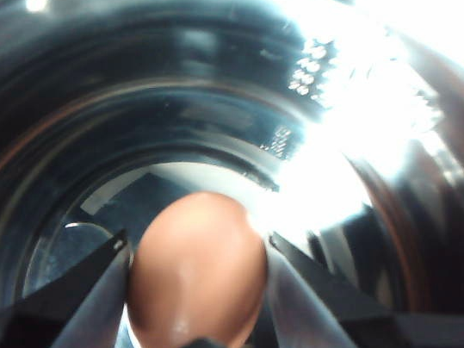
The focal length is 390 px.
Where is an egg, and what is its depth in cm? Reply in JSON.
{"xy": [199, 276], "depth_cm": 10.1}
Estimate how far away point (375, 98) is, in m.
0.142
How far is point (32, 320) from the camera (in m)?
0.065
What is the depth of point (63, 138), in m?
0.188
